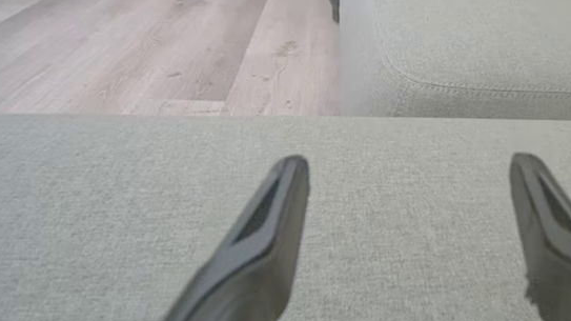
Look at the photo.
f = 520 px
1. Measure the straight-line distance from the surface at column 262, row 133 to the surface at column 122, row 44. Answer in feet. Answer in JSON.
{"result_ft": 4.2}
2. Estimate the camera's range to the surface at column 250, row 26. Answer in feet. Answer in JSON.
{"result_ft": 5.6}
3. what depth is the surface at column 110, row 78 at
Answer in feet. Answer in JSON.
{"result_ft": 4.4}
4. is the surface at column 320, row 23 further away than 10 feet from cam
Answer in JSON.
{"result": false}
